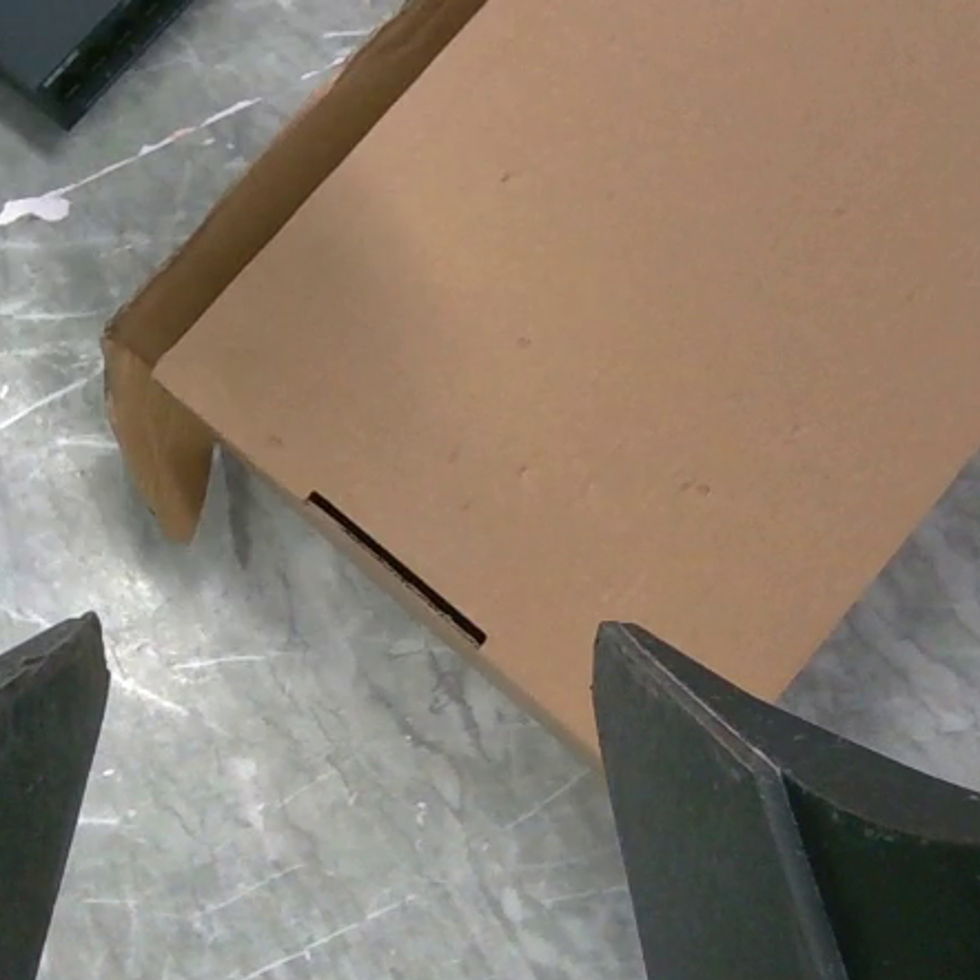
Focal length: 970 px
[request] Side of the cardboard near (619, 304) with respect to the end effector: left or right? Return JSON.
[reply] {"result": "right"}
[request] Suppose you drive the end effector forward by 0.07 meters. Would you still come up short of the cardboard near (619, 304)? Return JSON.
[reply] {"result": true}
